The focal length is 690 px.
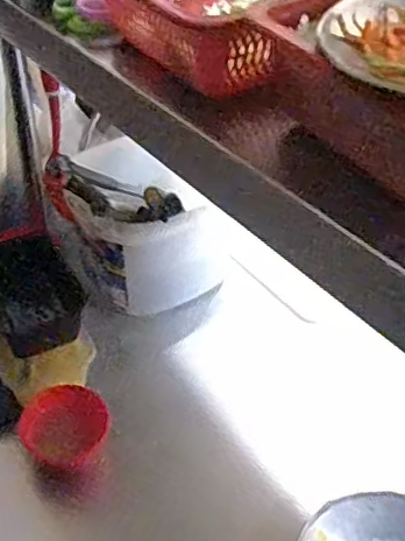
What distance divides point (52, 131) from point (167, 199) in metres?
0.252

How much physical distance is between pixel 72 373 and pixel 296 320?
35.5 cm

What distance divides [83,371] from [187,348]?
0.168 metres

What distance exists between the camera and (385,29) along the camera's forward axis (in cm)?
42.9

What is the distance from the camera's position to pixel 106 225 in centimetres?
86.6

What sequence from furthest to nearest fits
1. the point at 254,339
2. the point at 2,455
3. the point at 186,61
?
the point at 254,339 > the point at 2,455 > the point at 186,61

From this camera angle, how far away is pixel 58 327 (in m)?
0.878

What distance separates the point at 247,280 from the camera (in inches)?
42.46

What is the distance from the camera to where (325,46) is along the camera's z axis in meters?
0.404

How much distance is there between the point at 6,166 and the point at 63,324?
10.98 inches

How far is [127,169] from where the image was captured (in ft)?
3.484

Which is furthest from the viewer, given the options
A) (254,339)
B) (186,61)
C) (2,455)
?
(254,339)

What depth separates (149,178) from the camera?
3.537 feet

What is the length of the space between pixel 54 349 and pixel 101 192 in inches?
8.04

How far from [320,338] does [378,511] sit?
29.4 cm

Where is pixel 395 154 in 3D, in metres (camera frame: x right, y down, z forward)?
(0.107, -0.067, 0.403)

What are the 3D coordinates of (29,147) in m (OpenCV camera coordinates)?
(-0.245, -0.173, 0.944)

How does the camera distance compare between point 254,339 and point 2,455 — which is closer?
point 2,455

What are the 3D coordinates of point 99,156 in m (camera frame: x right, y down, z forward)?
(-0.159, -0.174, 1.040)

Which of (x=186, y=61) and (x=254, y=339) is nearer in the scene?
(x=186, y=61)

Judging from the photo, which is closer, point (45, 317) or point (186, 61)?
point (186, 61)

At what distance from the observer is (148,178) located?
1.078 m

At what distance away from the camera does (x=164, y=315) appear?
0.994 metres
